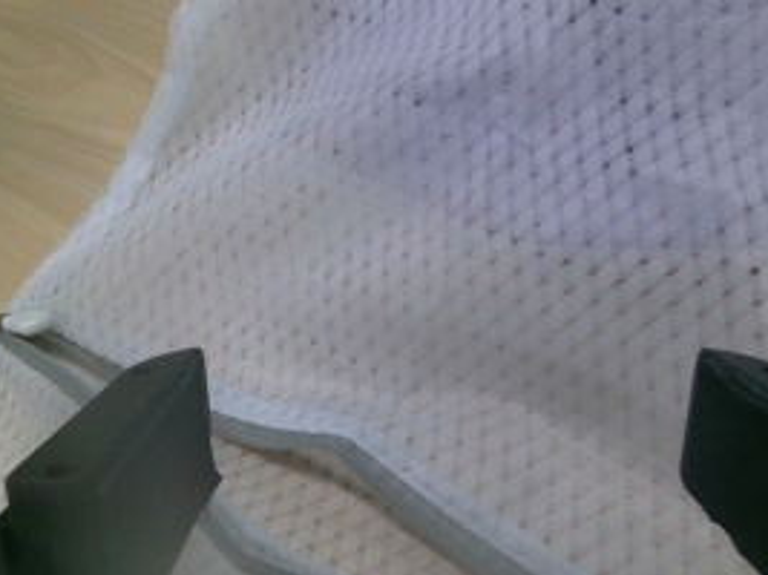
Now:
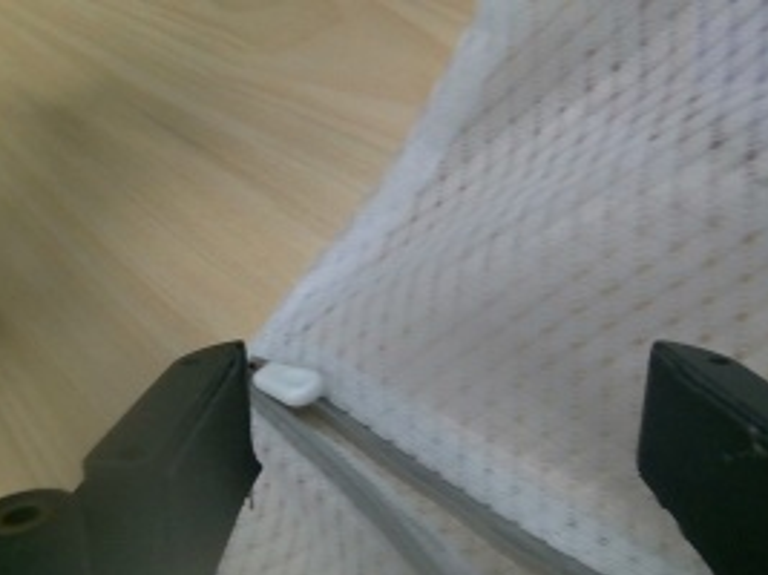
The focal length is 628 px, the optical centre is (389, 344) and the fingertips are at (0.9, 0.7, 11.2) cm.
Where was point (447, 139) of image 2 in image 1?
[154, 150]
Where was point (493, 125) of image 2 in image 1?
[184, 139]
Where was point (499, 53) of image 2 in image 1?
[181, 88]
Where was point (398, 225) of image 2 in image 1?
[121, 211]
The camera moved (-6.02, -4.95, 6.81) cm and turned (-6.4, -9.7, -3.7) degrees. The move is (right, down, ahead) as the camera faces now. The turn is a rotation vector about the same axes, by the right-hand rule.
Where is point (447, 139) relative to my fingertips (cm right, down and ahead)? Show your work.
In image 1: (154, 150)
Lens distortion: small
Without the rotation = (154, 150) rotated by (6.4, 9.7, 3.7) degrees = (277, 70)
Shift in x = 277 − 447 = -170 px
Pixels from centre = 277 − 389 = -112 px
Depth = (focal length × move right − pixels from centre × move ahead) / shift = (628 × (-6.02) − (-112) × 6.81) / (-170) = (-3780.56 − (-762.72)) / (-170) = -3017.84 / (-170) = 17.8 cm
Right of the camera = (x − centre x) × depth / focal length = (447 − 389) × 17.8 / 628 = 1.6 cm
Down from the camera = (y − centre y) × depth / focal length = (139 − 344) × 17.8 / 628 = -5.8 cm
Offset = (right, down, depth) − fingertips = (1.6, -5.8, 17.8) − (0.9, 0.7, 11.2) = (0.7, -6.5, 6.6) cm
Between the fingers? no
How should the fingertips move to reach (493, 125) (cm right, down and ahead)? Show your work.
In image 1: (184, 139)
Lens distortion: small
Without the rotation = (184, 139) rotated by (6.4, 9.7, 3.7) degrees = (306, 58)
Shift in x = 306 − 493 = -187 px
Pixels from centre = 306 − 389 = -83 px
Depth = (focal length × move right − pixels from centre × move ahead) / shift = (628 × (-6.02) − (-83) × 6.81) / (-187) = (-3780.56 − (-565.23)) / (-187) = -3215.33 / (-187) = 17.2 cm
Right of the camera = (x − centre x) × depth / focal length = (493 − 389) × 17.2 / 628 = 2.8 cm
Down from the camera = (y − centre y) × depth / focal length = (125 − 344) × 17.2 / 628 = -6.0 cm
Offset = (right, down, depth) − fingertips = (2.8, -6.0, 17.2) − (0.9, 0.7, 11.2) = (1.9, -6.7, 6.0) cm
Between the fingers? no
